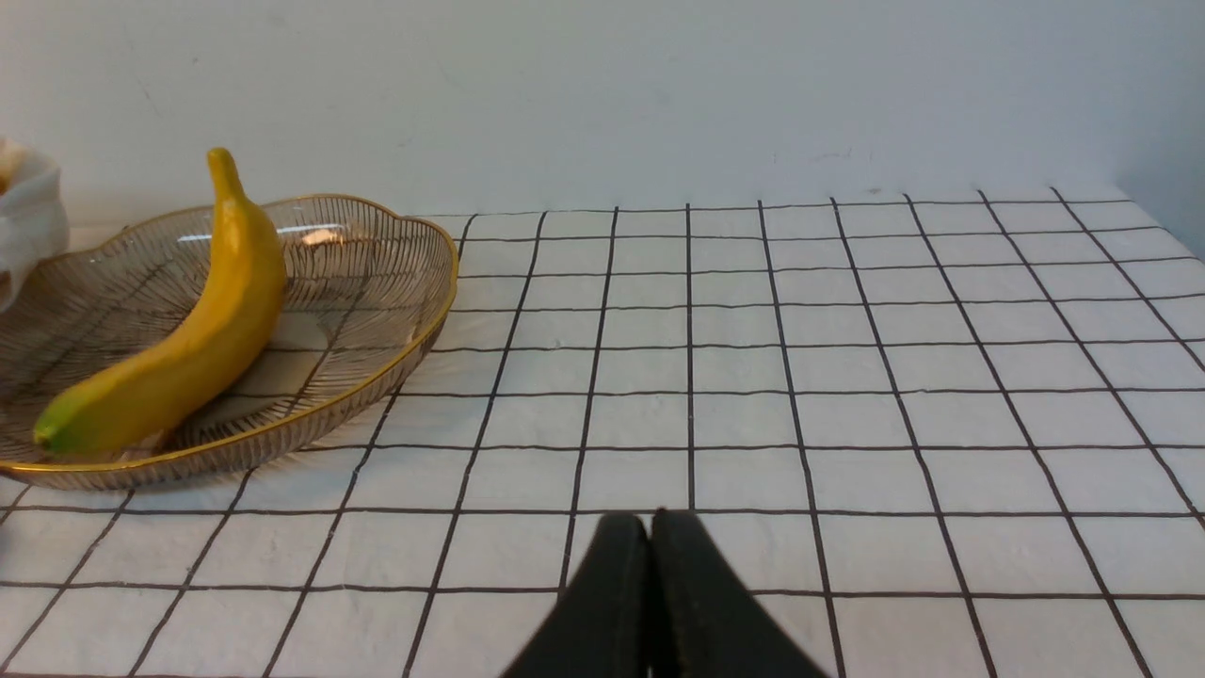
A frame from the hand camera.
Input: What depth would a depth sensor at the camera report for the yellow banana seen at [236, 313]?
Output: Approximately 41.4 cm.
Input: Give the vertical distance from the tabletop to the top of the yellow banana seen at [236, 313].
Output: Its top is 7.3 cm up.
